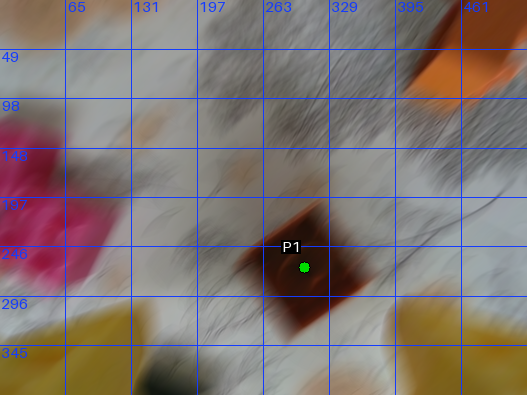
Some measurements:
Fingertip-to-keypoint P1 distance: 1 inch.
